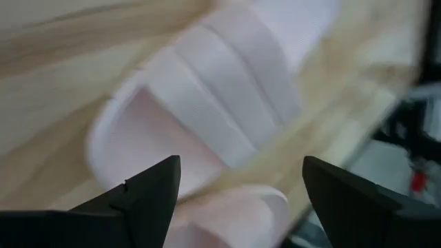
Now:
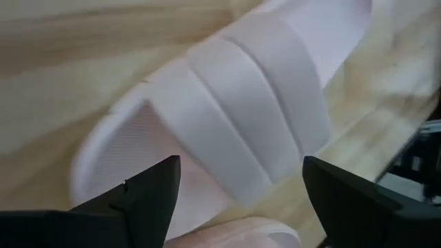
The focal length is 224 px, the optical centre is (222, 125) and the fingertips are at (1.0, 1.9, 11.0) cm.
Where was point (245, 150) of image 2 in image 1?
[230, 121]
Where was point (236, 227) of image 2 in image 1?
[232, 193]
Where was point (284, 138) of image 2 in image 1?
[264, 109]
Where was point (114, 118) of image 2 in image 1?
[116, 102]
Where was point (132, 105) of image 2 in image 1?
[130, 90]
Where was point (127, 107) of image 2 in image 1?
[125, 92]
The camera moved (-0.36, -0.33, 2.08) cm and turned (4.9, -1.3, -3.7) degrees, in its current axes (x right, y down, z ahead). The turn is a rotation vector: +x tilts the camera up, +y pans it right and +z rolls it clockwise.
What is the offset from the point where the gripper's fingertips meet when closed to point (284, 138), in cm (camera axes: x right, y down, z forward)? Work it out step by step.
In image 1: (264, 109)
Lens distortion: small
With the camera's turn undone = (264, 109) rotated by (-4.9, 1.3, 3.7) degrees = (270, 131)
Disparity in x = 270 − 284 = -14 px
Pixels from centre = 270 − 222 = 48 px
Depth = (focal length × move right − pixels from centre × move ahead) ÷ disparity = (224 × (-0.36) − 48 × 2.08) ÷ (-14) = (-80.64 − 99.84) ÷ (-14) = -180.48 ÷ (-14) = 12.9 cm
Right of the camera = (x − centre x) × depth ÷ focal length = (284 − 222) × 12.9 ÷ 224 = 3.6 cm
Down from the camera = (y − centre y) × depth ÷ focal length = (138 − 125) × 12.9 ÷ 224 = 0.7 cm
From the fingertips = (right, down, depth) − fingertips = (3.6, 0.7, 12.9) − (1.0, 1.9, 11.0) = (2.6, -1.2, 1.9) cm
If I closed now, would that point be between the fingertips? no
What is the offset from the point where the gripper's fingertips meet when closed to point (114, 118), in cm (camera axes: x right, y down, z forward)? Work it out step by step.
In image 1: (116, 102)
Lens distortion: small
With the camera's turn undone = (116, 102) rotated by (-4.9, 1.3, 3.7) degrees = (124, 115)
Disparity in x = 124 − 114 = 10 px
Pixels from centre = 124 − 222 = -98 px
Depth = (focal length × move right − pixels from centre × move ahead) ÷ disparity = (224 × (-0.36) − (-98) × 2.08) ÷ 10 = (-80.64 − (-203.84)) ÷ 10 = 123.2 ÷ 10 = 12.3 cm
Right of the camera = (x − centre x) × depth ÷ focal length = (114 − 222) × 12.3 ÷ 224 = -5.9 cm
Down from the camera = (y − centre y) × depth ÷ focal length = (118 − 125) × 12.3 ÷ 224 = -0.4 cm
From the fingertips = (right, down, depth) − fingertips = (-5.9, -0.4, 12.3) − (1.0, 1.9, 11.0) = (-6.9, -2.3, 1.3) cm
If I closed now, would that point be between the fingertips? no
